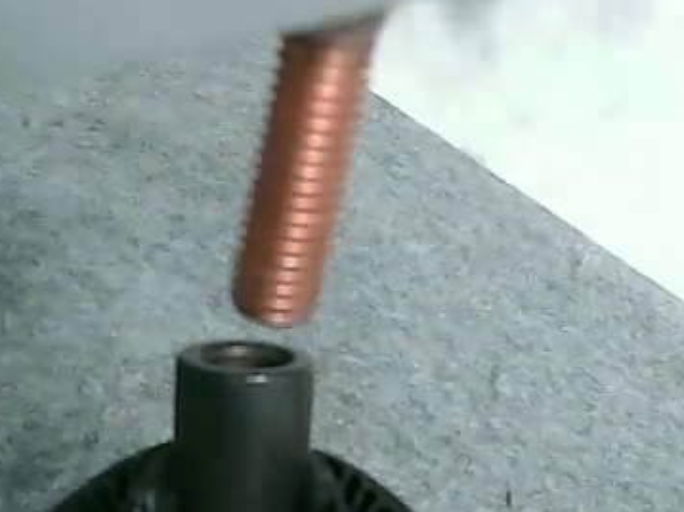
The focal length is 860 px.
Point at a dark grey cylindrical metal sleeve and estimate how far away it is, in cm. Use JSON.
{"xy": [237, 459], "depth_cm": 10.8}
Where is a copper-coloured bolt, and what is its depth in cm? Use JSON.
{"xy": [285, 186], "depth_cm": 7.5}
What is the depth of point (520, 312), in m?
0.38
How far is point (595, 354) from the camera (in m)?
0.38
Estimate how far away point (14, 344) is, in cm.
26.5
